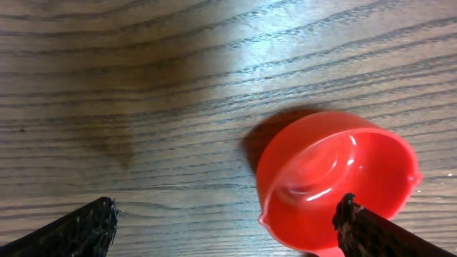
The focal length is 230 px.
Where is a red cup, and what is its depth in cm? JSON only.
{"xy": [333, 156], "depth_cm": 11.6}
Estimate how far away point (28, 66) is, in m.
0.09
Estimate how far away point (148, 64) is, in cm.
9.8
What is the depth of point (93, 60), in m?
0.10
